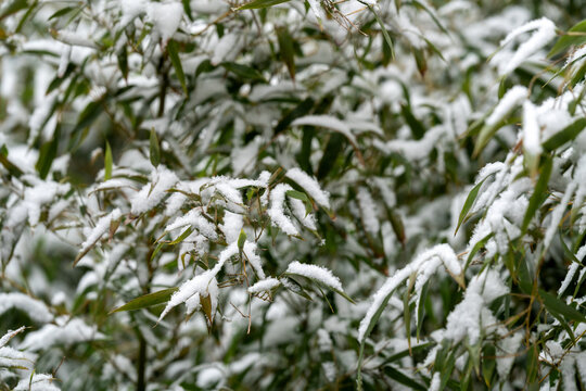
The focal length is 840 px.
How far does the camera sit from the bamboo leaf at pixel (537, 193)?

Estimated at 0.846 metres.

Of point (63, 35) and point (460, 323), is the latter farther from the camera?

No

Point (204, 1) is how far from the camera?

It's about 1.242 metres away.

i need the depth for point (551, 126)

Close to 0.840 metres.

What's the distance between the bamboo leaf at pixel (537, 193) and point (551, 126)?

That's roughly 0.068 metres.

